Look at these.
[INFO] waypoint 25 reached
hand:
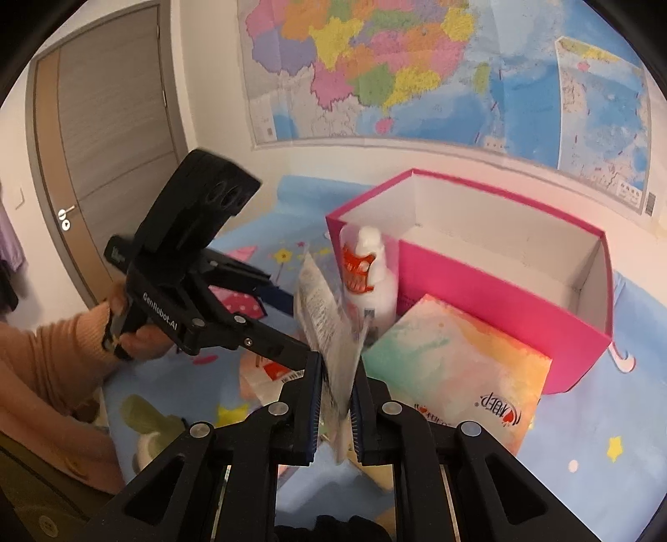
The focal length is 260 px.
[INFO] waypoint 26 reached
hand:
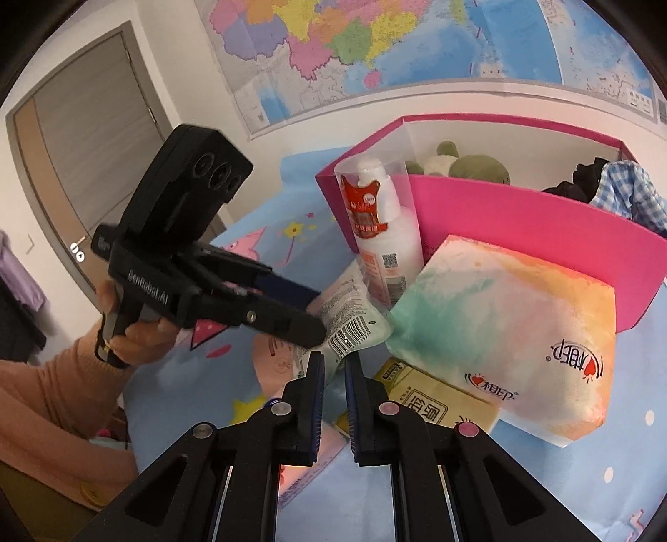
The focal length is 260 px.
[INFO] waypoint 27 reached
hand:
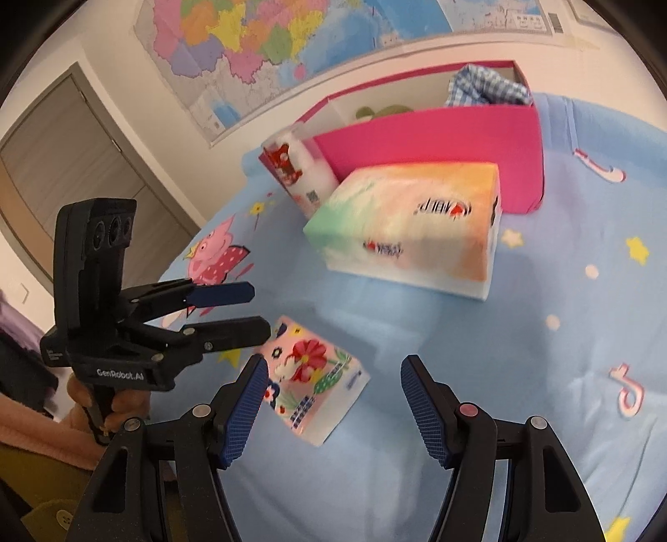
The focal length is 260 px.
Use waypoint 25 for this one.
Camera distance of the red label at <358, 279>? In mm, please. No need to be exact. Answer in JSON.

{"estimate_mm": 178}

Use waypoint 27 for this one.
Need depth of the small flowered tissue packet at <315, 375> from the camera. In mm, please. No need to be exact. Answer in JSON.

{"estimate_mm": 133}

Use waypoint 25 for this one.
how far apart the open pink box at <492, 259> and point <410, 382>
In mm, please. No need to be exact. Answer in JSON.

{"estimate_mm": 249}

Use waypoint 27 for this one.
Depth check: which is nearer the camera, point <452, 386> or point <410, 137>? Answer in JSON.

{"estimate": "point <452, 386>"}

